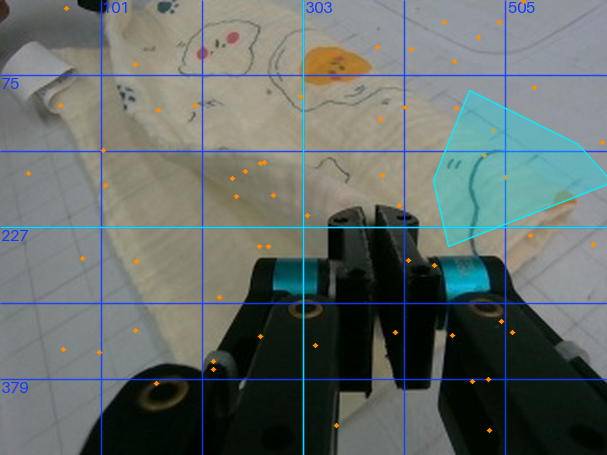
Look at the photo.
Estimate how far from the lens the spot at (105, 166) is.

229 millimeters

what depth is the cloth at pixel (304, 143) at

201 millimeters

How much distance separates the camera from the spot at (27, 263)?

201 millimeters

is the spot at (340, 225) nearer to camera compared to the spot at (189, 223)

Yes

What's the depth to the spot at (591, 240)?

144 millimeters

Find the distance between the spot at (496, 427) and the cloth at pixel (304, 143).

165 millimeters

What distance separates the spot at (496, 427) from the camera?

52 millimeters

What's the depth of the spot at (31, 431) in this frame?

152 millimeters

